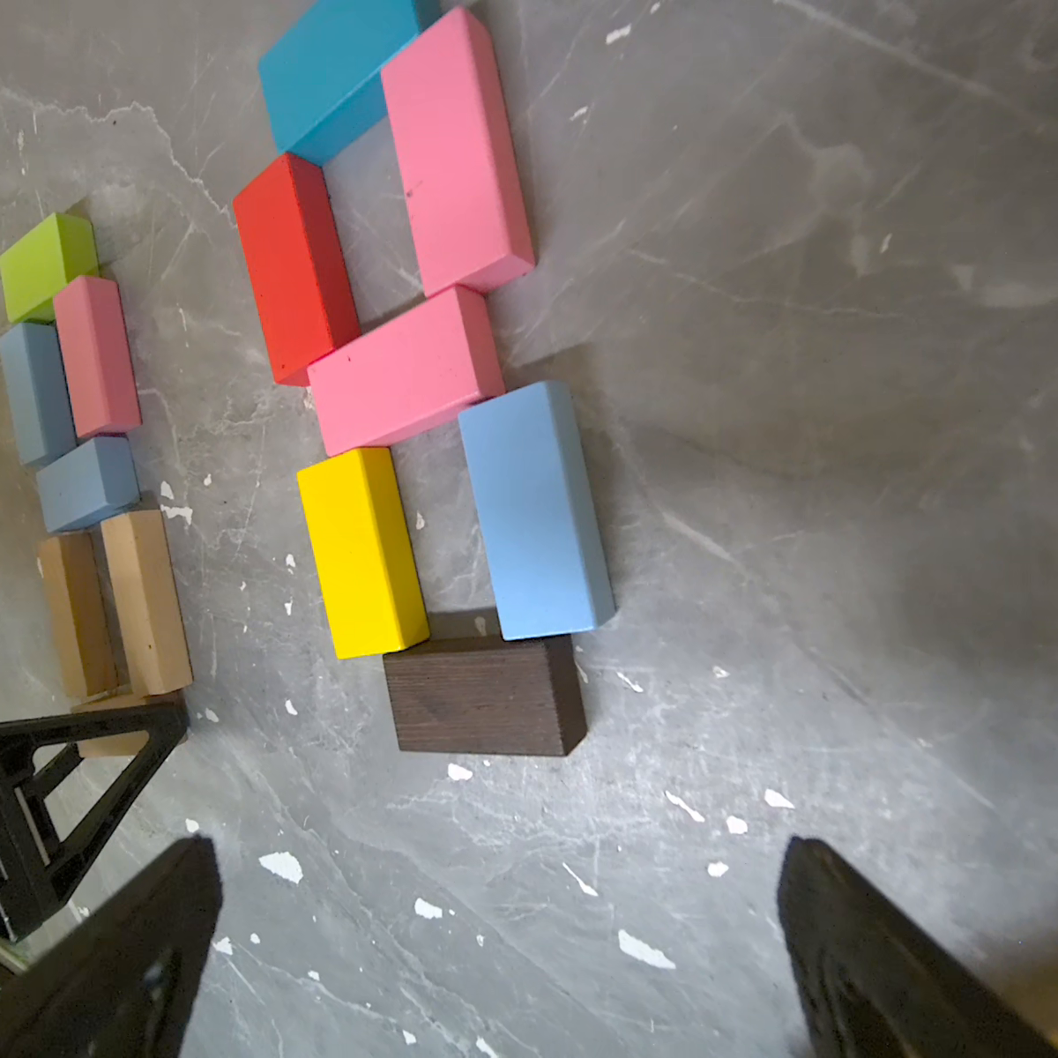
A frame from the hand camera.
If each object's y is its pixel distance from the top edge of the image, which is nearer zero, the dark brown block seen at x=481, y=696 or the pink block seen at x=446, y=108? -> the pink block
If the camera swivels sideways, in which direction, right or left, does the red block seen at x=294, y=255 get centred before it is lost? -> left
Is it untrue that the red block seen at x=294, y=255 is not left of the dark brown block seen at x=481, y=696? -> yes
